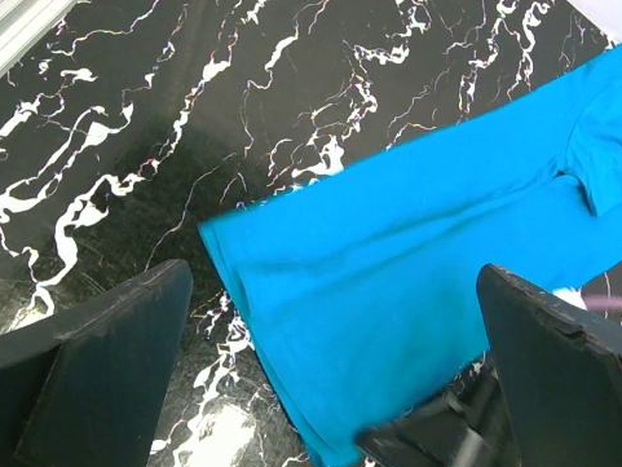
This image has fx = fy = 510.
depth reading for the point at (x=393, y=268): 43.6 cm.
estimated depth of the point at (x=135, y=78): 39.5 cm.
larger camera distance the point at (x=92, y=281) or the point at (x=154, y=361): The point at (x=92, y=281).
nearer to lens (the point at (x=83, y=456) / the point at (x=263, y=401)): The point at (x=83, y=456).
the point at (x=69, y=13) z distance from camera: 38.7 cm.
